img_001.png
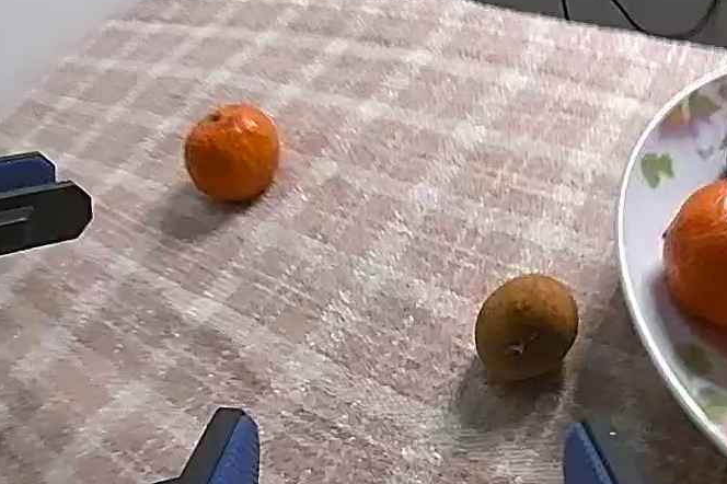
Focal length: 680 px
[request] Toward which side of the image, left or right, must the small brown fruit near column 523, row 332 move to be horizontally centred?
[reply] Left
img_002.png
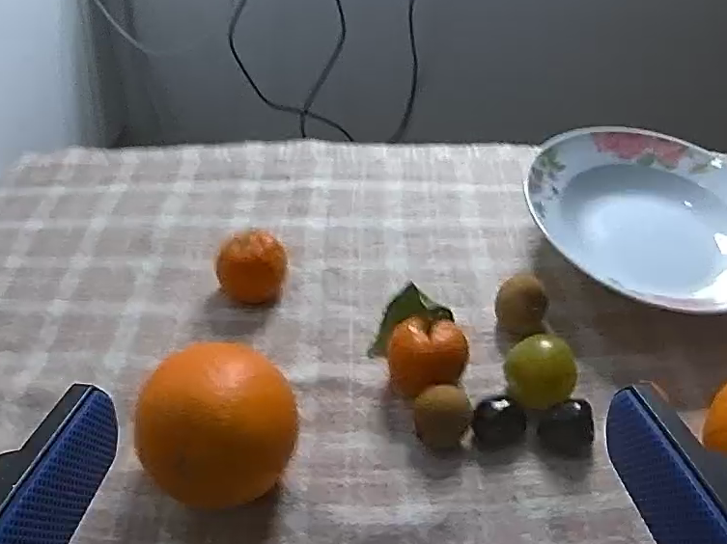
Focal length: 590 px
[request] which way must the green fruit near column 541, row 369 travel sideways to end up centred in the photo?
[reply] Left
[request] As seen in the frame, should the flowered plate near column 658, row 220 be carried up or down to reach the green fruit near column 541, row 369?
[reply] Down
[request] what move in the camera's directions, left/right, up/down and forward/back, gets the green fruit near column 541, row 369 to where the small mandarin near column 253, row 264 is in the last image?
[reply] Left: 5.3 inches, then up: 1.7 inches, then forward: 2.2 inches
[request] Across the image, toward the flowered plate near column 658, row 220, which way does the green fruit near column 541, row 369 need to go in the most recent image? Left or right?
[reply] Right
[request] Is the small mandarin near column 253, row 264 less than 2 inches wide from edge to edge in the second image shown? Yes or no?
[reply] Yes
